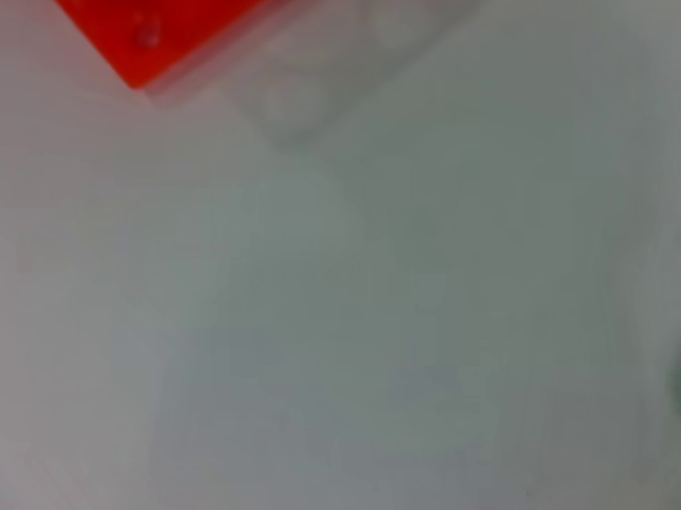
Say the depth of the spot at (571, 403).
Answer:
about 0.214 m
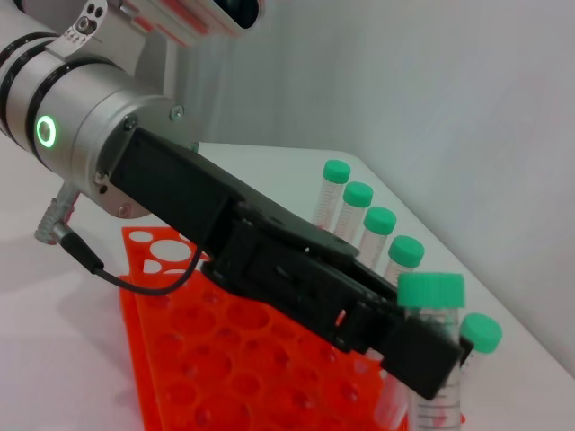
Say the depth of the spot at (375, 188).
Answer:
about 0.685 m
